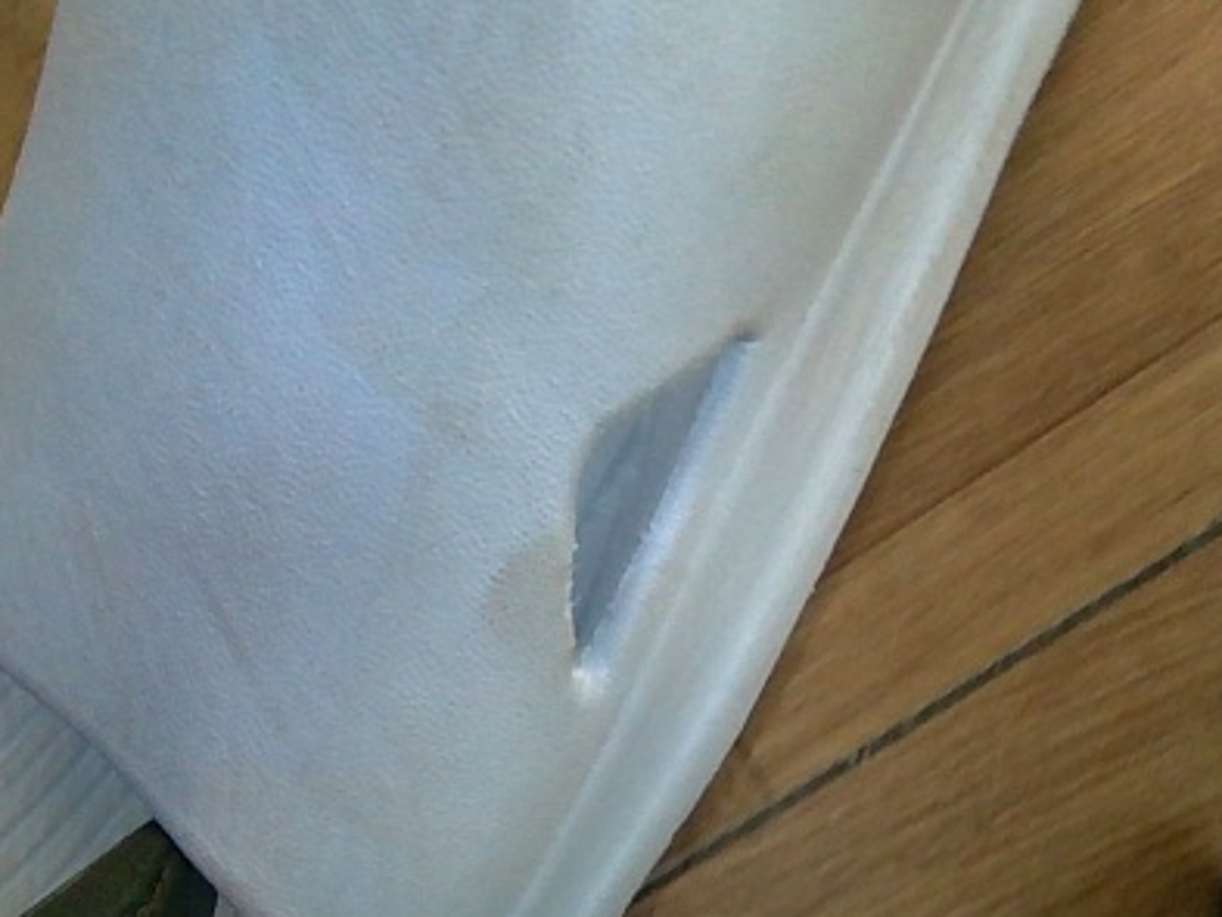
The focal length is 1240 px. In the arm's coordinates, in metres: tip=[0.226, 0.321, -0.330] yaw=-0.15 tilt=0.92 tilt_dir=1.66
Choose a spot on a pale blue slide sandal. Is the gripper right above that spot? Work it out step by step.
Pale blue slide sandal: pixel (415, 436)
Spot straight below the gripper: (774, 881)
Offset right in the picture ~ -0.018 m
Offset up in the picture ~ 0.028 m
Picture right, in the arm's axes = (cos(yaw), sin(yaw)) = (cos(-0.15), sin(-0.15)) = (0.989, -0.149)
Picture up, in the arm's axes = (-sin(yaw), cos(yaw)) = (0.149, 0.989)
Move = offset right * picture right + offset up * picture up = -0.018 * (0.989, -0.149) + 0.028 * (0.149, 0.989) = (-0.014, 0.030) m
Goal = tip + move = (0.226, 0.321) + (-0.014, 0.030) = (0.212, 0.351) m
Distance to move = sqrt((-0.014)**2 + 0.030**2) = 0.033 m
Lined up (within 0.02 m)? 0.033 >= 0.02, so no
